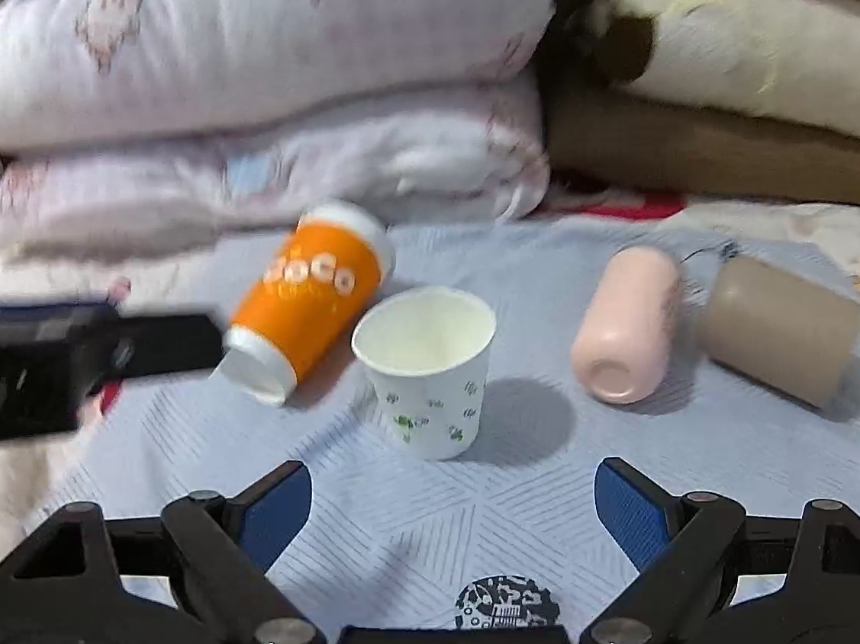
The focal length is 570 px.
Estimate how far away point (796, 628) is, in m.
0.05
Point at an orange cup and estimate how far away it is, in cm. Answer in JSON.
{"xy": [307, 305], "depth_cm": 36.0}
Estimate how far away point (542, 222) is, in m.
0.53
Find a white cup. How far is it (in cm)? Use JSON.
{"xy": [429, 373], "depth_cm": 27.2}
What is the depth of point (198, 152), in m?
0.51
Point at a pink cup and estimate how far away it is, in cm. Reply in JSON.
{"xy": [623, 335], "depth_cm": 32.3}
